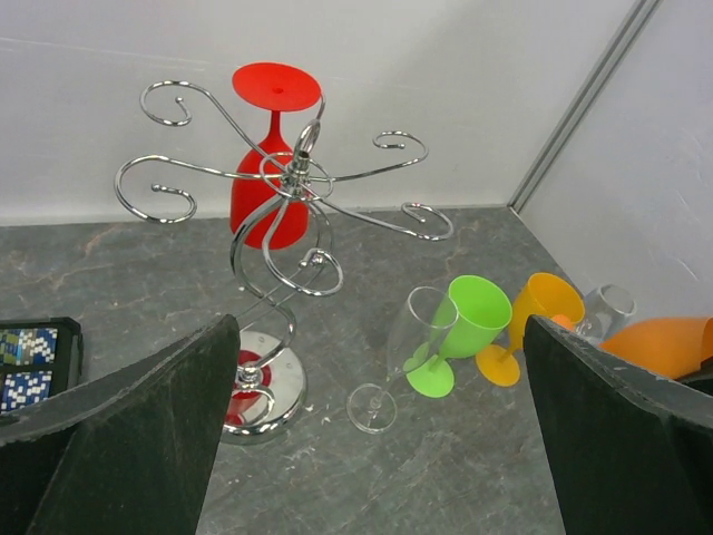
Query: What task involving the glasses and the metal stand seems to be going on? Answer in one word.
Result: Hanging
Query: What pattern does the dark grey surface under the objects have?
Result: It has a marble-like pattern with pale veins.
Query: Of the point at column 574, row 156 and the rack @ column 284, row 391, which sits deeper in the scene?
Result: The point at column 574, row 156.
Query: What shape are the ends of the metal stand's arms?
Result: The ends of the arms curl into spirals.
